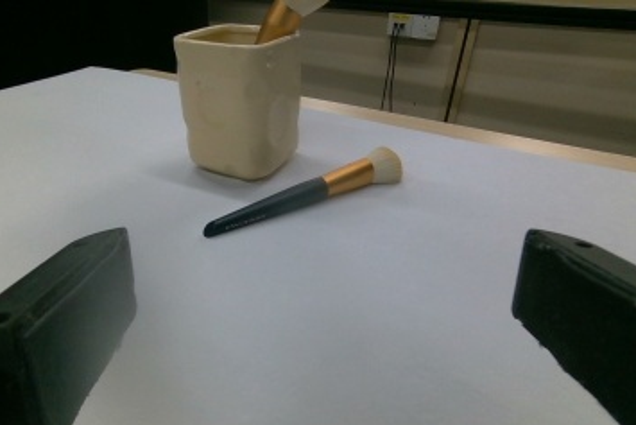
Quick check: width of the cup? Measure in centimeters. Just the number.
9.4
Let me know the length of the cup. Measure in centimeters. Just the number.
13.4
Quick one: depth of the copper ferrule seen at (350, 176)? Measure in centimeters. Just the number.
30.8
Which of the two, the cup or the smaller makeup brush seen at (377, 169), is further from the camera?
smaller makeup brush
